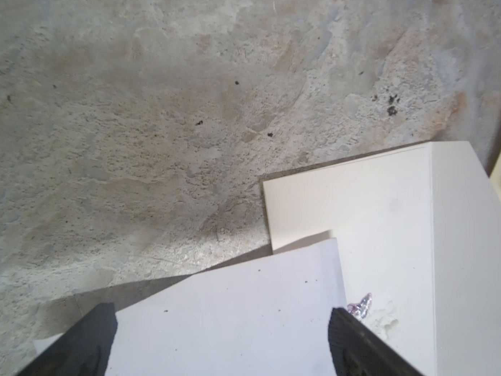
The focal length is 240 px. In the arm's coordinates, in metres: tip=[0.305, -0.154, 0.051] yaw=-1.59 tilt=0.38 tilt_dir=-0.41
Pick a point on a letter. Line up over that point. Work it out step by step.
Letter: pixel (247, 280)
Where the gripper would land: (208, 261)
Error right in the picture ~ 0.022 m
Error up in the picture ~ -0.010 m
Picture right, in the arm's axes = (cos(yaw), sin(yaw)) = (cos(-1.59), sin(-1.59)) = (-0.019, -1.000)
Picture up, in the arm's axes = (-sin(yaw), cos(yaw)) = (1.000, -0.019)
Move = error right * picture right + error up * picture up = 0.022 * (-0.019, -1.000) + (-0.010) * (1.000, -0.019) = (-0.010, -0.022) m
New position = tip + move = (0.305, -0.154) + (-0.010, -0.022) = (0.295, -0.176) m
Length of the move = sqrt((-0.010)**2 + (-0.022)**2) = 0.024 m
Lined up to begin with (within 0.02 m)? 0.024 >= 0.02, so no
